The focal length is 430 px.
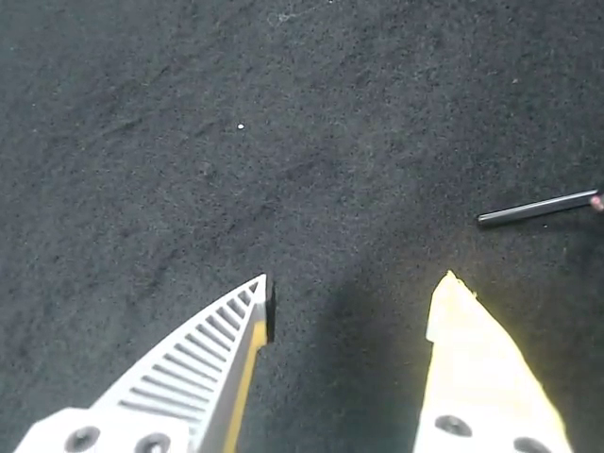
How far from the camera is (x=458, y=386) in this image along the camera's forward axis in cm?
8.3

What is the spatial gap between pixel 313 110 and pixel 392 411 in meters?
0.112

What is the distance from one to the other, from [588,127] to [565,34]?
3.8 centimetres

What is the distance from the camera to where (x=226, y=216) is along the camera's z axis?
16.4 centimetres

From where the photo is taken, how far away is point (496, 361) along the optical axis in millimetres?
88

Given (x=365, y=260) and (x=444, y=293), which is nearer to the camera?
(x=444, y=293)

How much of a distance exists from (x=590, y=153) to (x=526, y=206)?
0.030 meters

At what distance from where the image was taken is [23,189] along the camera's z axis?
0.178 m

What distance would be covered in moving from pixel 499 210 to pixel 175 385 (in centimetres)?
12.1

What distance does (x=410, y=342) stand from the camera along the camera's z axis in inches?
5.75

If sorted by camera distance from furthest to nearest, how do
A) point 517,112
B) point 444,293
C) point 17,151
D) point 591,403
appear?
point 17,151 → point 517,112 → point 591,403 → point 444,293

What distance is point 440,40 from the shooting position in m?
0.168

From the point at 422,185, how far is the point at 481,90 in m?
0.043

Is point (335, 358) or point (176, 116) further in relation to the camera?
point (176, 116)

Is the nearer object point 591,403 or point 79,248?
point 591,403

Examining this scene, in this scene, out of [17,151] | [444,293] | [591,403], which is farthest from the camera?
[17,151]

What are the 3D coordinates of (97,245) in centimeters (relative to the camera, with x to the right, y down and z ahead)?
(-7.6, 1.0, 16.8)

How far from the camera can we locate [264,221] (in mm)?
162

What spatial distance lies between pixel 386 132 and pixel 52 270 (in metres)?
0.140

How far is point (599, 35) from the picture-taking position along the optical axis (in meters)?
0.160

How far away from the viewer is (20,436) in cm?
15.6

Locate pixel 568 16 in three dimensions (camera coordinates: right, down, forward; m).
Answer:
(0.106, -0.078, 0.163)

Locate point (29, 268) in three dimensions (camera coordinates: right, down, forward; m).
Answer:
(-0.103, 0.019, 0.170)
